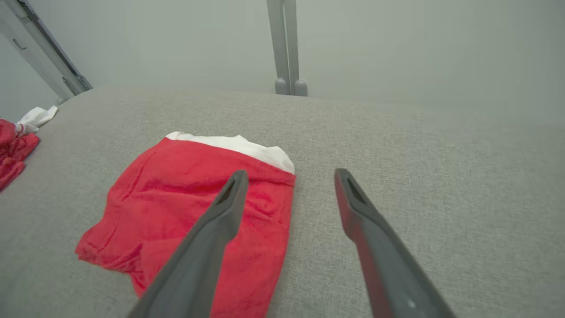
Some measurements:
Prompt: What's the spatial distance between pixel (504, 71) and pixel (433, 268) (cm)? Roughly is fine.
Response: Roughly 59 cm

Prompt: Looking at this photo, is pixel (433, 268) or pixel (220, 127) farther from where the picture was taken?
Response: Pixel (220, 127)

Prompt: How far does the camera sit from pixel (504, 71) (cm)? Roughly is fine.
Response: Roughly 49 cm

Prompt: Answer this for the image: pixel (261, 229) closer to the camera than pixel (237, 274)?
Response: No

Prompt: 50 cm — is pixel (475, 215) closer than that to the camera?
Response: Yes

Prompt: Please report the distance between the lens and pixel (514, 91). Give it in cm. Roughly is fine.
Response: Roughly 52 cm

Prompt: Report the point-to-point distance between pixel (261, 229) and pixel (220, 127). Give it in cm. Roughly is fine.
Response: Roughly 20 cm

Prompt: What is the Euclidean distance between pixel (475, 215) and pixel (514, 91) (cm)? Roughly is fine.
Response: Roughly 54 cm

